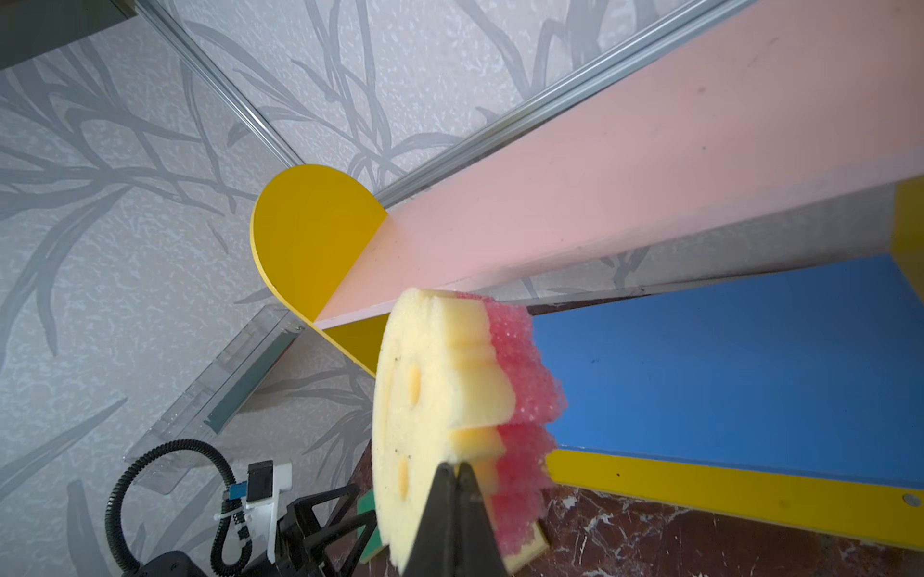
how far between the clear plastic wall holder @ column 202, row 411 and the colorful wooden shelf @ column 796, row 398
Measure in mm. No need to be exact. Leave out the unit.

918

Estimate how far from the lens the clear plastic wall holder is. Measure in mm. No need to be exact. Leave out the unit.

676

